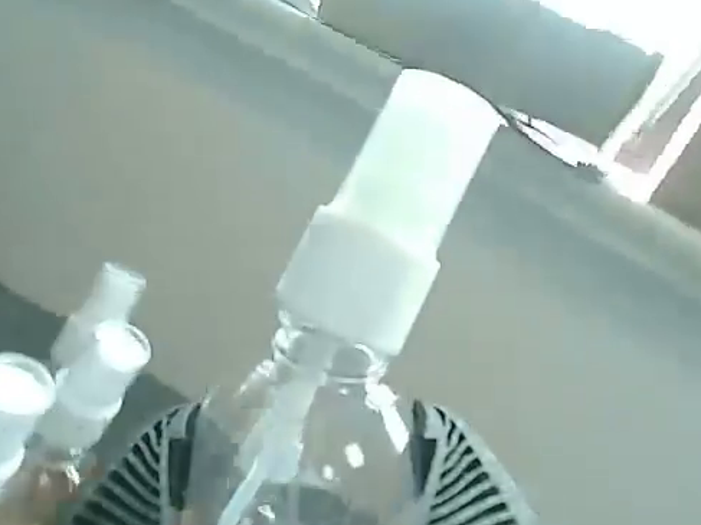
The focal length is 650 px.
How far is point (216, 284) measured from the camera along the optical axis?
0.449 meters

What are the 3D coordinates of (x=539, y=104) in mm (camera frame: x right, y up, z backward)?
(100, 84, -356)

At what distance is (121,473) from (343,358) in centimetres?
4.0

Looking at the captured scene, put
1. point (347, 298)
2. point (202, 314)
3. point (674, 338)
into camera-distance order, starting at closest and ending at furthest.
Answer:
point (347, 298), point (674, 338), point (202, 314)

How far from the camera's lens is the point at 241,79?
425 millimetres

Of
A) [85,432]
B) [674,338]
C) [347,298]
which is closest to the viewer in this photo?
[347,298]

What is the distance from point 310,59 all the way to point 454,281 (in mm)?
166

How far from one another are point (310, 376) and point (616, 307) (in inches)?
13.53

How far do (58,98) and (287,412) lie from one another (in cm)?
41.5

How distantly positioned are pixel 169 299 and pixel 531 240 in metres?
0.250

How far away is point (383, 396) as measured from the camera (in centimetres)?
11.4

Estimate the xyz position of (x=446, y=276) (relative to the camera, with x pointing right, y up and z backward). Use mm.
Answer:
(63, -9, -424)

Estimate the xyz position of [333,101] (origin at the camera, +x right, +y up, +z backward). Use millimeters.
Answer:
(-11, 102, -417)

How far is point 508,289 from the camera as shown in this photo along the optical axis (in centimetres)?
41.8

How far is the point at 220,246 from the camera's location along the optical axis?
0.445 metres

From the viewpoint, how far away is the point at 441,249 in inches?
16.60

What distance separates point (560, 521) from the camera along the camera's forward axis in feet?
1.421

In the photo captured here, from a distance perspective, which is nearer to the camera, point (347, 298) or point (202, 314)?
point (347, 298)

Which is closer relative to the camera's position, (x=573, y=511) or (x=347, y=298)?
(x=347, y=298)

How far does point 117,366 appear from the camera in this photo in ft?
0.604

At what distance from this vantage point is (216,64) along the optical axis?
0.426 m

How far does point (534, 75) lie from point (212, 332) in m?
0.265

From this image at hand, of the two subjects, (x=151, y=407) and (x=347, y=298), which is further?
(x=151, y=407)
